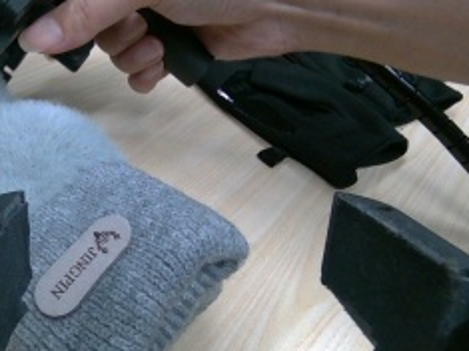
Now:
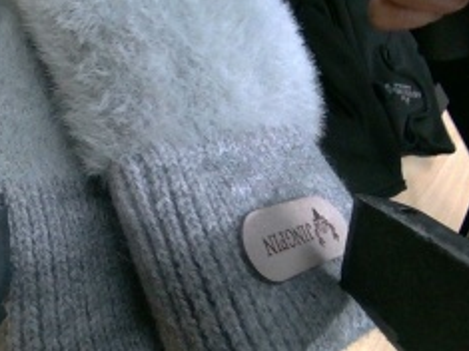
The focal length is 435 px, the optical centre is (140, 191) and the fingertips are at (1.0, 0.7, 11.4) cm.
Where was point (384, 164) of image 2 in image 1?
[375, 133]
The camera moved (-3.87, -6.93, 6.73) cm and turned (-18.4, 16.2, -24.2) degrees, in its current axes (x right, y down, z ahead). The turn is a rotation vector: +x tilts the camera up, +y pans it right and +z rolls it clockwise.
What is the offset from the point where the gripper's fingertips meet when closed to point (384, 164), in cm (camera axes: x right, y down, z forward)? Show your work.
Match in image 1: (375, 133)
Lens distortion: small
Without the rotation = (375, 133) rotated by (18.4, -16.2, 24.2) degrees = (276, 74)
Shift in x = 276 - 384 = -108 px
Pixels from centre = 276 - 140 = 136 px
Depth = (focal length · move right - pixels from centre · move ahead) / shift = (435 · (-3.87) - 136 · 6.73) / (-108) = (-1683.45 - 915.28) / (-108) = -2598.73 / (-108) = 24.1 cm
Right of the camera = (x - centre x) · depth / focal length = (384 - 140) · 24.1 / 435 = 13.5 cm
Down from the camera = (y - centre y) · depth / focal length = (164 - 191) · 24.1 / 435 = -1.5 cm
Offset = (right, down, depth) - fingertips = (13.5, -1.5, 24.1) - (1.0, 0.7, 11.4) = (12.5, -2.2, 12.7) cm
Would closing now pinch that exact spot? no
